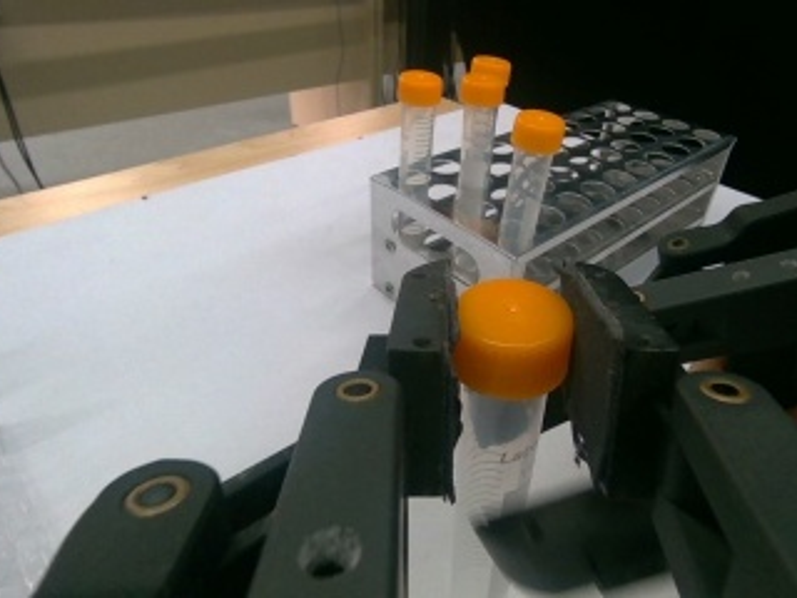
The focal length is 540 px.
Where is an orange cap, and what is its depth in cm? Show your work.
Pixel: (514, 317)
Edges: (461, 333), (570, 345)
Apparent size = √((570 - 461)² + (345 - 333)²) = 110 px
Actual size ≈ 1.9 cm
Distance from the camera = focal length · actual size / apparent size = 540 · 1.9 / 110 = 9.3 cm
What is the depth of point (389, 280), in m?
0.316
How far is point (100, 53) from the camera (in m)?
1.280
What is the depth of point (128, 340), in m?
0.281
